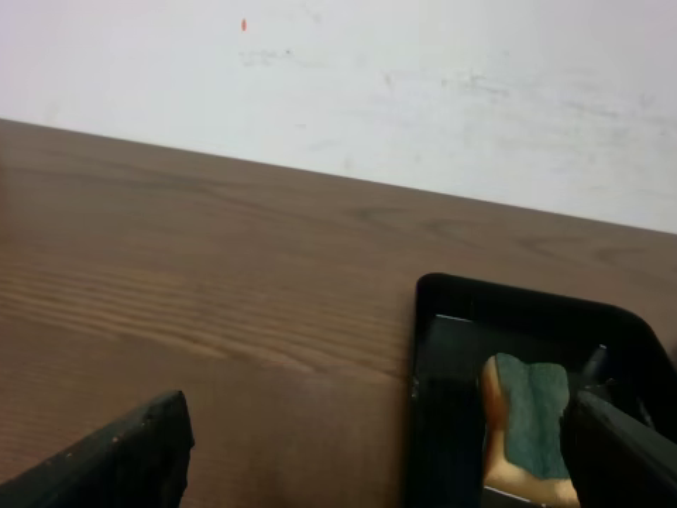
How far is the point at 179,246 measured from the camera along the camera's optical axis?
43.3 cm

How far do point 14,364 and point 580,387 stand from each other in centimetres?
38.1

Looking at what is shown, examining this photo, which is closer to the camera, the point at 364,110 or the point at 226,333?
the point at 226,333

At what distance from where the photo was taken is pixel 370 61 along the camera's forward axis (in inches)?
21.17

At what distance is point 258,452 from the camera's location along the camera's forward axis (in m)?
0.26

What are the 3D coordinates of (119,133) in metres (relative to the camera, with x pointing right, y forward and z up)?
(-0.291, 0.637, 0.161)

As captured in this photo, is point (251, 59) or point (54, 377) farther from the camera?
point (251, 59)

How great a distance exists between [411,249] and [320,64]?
0.827 ft

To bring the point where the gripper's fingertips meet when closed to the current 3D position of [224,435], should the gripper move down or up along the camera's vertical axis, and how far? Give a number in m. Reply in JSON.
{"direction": "down", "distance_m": 0.071}

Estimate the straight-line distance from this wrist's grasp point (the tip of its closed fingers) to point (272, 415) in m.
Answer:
0.21

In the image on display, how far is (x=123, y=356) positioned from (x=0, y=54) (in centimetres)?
51.4

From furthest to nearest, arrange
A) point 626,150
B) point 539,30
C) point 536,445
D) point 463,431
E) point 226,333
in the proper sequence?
point 626,150
point 539,30
point 226,333
point 463,431
point 536,445

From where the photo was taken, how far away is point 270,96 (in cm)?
57.7

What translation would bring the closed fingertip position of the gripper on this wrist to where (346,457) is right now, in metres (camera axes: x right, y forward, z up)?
(-0.003, 0.169, -0.084)

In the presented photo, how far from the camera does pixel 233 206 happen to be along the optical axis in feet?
1.67

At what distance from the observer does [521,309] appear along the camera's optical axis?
0.36 meters

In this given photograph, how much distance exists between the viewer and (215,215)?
48.9 centimetres

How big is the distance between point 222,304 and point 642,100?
1.725ft

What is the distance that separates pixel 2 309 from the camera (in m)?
0.34

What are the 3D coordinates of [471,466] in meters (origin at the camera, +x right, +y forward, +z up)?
(0.079, 0.262, -0.125)

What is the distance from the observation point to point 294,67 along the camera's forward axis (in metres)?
0.55

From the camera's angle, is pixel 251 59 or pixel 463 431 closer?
pixel 463 431

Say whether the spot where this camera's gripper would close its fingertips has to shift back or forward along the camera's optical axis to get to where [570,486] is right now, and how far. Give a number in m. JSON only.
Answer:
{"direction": "forward", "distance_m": 0.138}

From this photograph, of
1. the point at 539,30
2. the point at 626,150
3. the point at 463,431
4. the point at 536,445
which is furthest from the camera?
the point at 626,150

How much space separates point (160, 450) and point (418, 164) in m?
0.55

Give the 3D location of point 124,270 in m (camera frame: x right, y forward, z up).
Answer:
(-0.176, 0.394, -0.013)

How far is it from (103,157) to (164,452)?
57.4 cm
